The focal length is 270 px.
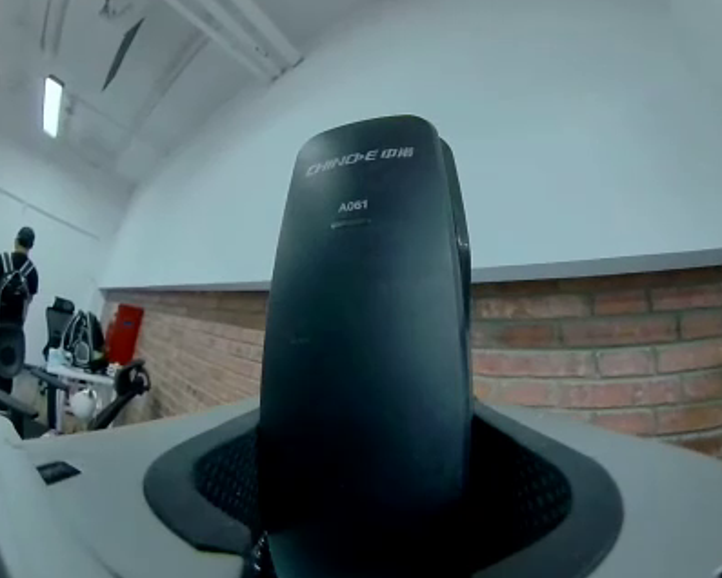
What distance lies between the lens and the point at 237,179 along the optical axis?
1155mm

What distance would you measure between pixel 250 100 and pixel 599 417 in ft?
7.256

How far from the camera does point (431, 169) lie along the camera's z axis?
3.32 inches

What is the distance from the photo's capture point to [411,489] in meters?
0.066

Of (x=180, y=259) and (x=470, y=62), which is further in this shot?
(x=180, y=259)

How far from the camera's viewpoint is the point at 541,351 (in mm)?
480

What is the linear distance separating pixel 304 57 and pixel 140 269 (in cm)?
183.3

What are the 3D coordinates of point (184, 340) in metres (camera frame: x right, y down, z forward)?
(-0.909, 0.281, 1.299)

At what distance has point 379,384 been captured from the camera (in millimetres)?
73

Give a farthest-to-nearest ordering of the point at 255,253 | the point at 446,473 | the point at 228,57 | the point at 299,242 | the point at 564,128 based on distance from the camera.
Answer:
the point at 228,57 > the point at 255,253 > the point at 564,128 > the point at 299,242 > the point at 446,473

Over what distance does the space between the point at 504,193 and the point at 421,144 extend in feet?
1.561

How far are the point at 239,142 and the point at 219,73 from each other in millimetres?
1103

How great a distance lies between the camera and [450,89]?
0.608 meters

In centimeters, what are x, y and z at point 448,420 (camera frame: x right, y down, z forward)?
(2.3, 3.6, 6.9)

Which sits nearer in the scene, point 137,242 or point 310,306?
point 310,306

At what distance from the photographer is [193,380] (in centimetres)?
115.7

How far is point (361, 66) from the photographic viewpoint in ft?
2.943

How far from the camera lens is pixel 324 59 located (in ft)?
3.656

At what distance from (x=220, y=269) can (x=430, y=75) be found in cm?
98.5

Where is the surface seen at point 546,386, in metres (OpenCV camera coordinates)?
(0.356, 0.198, 0.458)

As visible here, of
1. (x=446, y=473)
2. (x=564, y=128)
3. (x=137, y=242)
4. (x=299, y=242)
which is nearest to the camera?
(x=446, y=473)

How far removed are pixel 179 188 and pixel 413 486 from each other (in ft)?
7.519

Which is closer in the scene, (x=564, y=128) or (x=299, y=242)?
(x=299, y=242)
